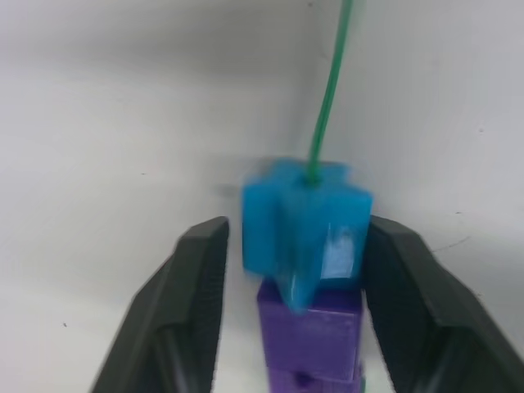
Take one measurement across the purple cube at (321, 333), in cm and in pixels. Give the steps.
Real size ≈ 2.7 cm
Endpoints: (261, 326), (360, 338)
Size in the image = √((360 - 261)² + (338 - 326)²) = 100 px
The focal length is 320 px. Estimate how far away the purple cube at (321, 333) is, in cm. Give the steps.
Distance from the camera = focal length × real size / size in the image = 320 × 2.7 / 100 = 8.6 cm
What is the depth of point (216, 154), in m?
0.100
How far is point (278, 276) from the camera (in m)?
0.084
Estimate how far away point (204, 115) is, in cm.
9.5
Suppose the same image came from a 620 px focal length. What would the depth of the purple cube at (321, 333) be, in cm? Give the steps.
Distance from the camera = focal length × real size / size in the image = 620 × 2.7 / 100 = 16.7 cm
